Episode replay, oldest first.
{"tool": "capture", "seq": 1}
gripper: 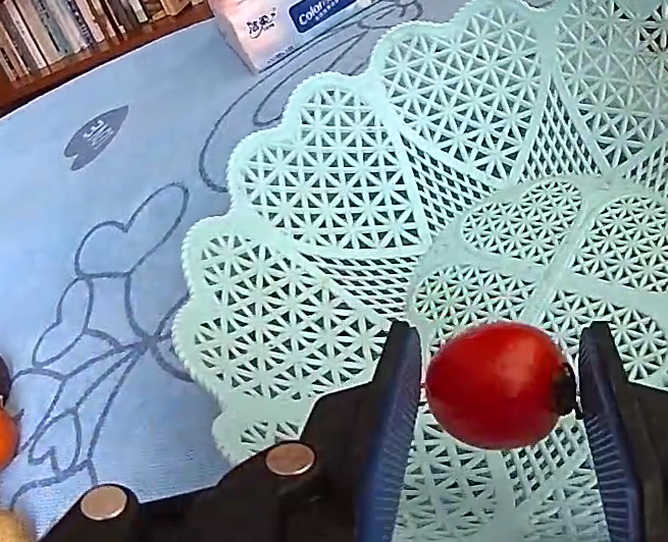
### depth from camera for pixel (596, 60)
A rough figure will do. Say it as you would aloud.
two hundred twenty-one millimetres

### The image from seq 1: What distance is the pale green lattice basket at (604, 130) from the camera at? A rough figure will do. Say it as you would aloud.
two hundred twenty-two millimetres

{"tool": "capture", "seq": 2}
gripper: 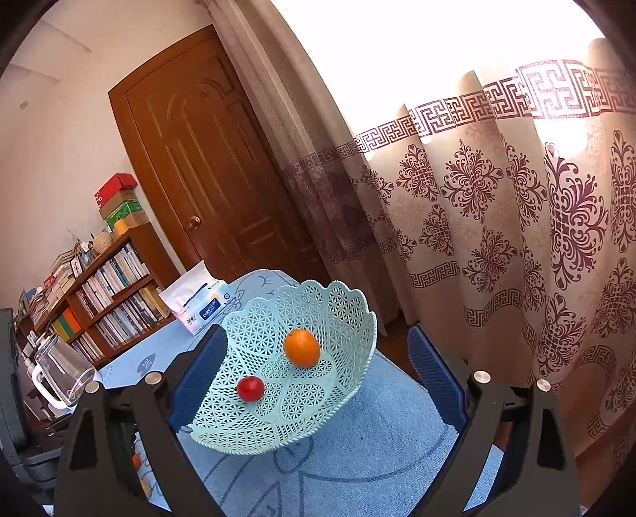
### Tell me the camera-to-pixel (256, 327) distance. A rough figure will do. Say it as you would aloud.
three hundred five millimetres

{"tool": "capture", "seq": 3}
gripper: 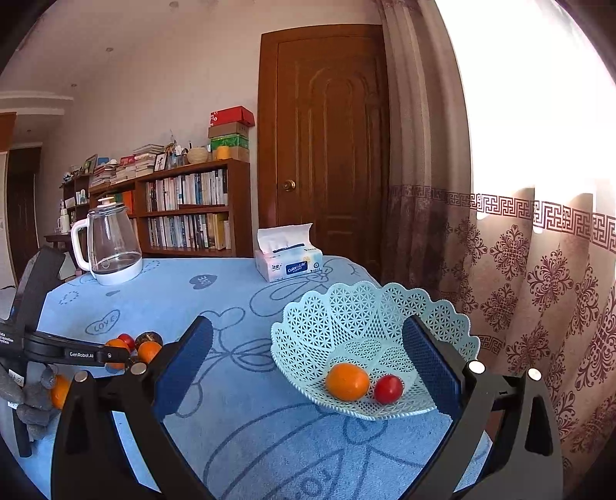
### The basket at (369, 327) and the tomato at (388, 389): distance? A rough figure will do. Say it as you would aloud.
one hundred twenty-four millimetres

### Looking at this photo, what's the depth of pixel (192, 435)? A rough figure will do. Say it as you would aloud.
one hundred forty-four millimetres

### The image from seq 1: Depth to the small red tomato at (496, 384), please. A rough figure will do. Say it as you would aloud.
one hundred ten millimetres

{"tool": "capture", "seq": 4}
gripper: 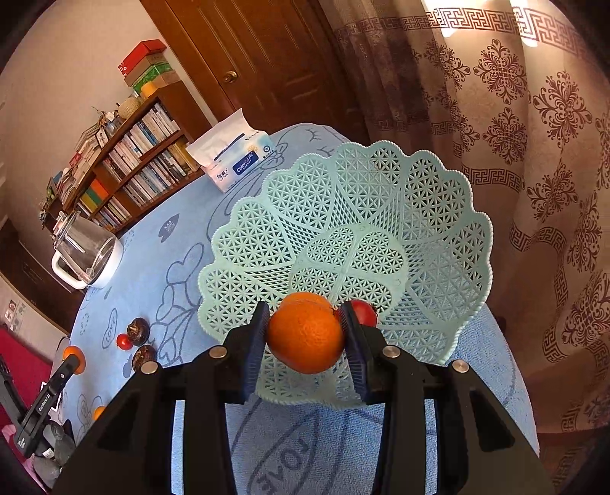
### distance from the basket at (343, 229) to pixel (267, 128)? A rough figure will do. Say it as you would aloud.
one thousand two hundred six millimetres

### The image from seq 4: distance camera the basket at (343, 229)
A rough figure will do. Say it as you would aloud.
two hundred twenty-two millimetres

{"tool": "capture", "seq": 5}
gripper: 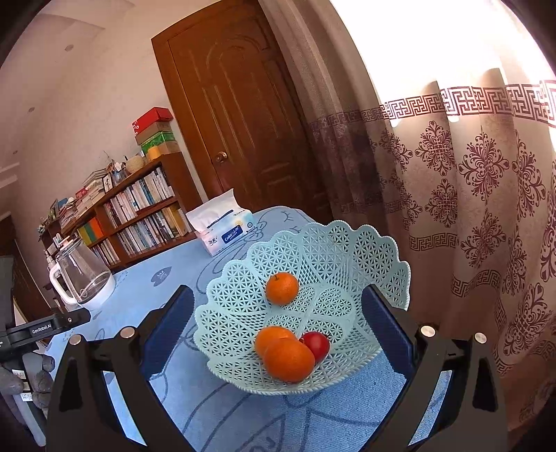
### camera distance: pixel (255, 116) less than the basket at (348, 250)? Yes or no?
no

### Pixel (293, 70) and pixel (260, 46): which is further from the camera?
pixel (260, 46)

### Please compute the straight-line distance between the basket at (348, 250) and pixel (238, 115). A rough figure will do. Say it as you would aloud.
one thousand two hundred thirty-six millimetres

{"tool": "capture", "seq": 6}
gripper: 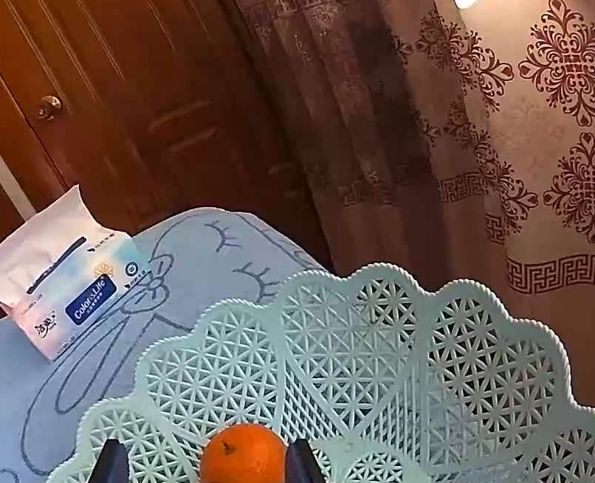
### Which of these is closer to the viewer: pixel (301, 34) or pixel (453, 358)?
pixel (453, 358)

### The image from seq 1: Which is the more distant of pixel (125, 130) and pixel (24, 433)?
pixel (125, 130)

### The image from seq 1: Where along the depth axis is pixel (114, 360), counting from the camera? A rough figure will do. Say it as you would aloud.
two hundred seventy-one millimetres

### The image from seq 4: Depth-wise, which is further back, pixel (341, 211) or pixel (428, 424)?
pixel (341, 211)

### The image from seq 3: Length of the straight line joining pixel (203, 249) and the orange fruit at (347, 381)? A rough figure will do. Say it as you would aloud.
one thousand three hundred ninety-four millimetres

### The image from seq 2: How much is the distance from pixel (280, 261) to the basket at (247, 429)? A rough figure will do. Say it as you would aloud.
one thousand two hundred fifty millimetres

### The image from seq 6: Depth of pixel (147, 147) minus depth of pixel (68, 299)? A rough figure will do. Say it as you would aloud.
eight hundred seventy-six millimetres

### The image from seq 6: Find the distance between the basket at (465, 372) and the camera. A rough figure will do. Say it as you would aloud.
one hundred seventy-six millimetres

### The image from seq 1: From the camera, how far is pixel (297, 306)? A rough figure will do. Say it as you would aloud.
two hundred thirteen millimetres

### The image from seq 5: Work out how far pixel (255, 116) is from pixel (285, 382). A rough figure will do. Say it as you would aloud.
one thousand three hundred thirty-nine millimetres

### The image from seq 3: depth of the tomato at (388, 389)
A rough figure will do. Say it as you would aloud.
one hundred seventy-seven millimetres

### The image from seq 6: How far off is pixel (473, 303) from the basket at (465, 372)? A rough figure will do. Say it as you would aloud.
twenty-nine millimetres

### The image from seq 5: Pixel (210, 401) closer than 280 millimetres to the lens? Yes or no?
yes

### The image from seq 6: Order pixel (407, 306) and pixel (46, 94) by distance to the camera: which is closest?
pixel (407, 306)

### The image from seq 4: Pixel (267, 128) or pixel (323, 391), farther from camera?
pixel (267, 128)

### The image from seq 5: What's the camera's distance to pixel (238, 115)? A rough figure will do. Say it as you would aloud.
one thousand one hundred ninety-three millimetres

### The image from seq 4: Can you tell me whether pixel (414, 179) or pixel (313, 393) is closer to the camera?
pixel (313, 393)

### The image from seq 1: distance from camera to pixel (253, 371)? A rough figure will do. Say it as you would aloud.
one hundred eighty-three millimetres

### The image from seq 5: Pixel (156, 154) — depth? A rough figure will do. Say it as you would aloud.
one thousand eighty-three millimetres

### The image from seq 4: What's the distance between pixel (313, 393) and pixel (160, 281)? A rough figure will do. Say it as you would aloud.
three hundred four millimetres

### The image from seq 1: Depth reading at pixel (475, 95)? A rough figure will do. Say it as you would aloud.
two hundred forty-five millimetres

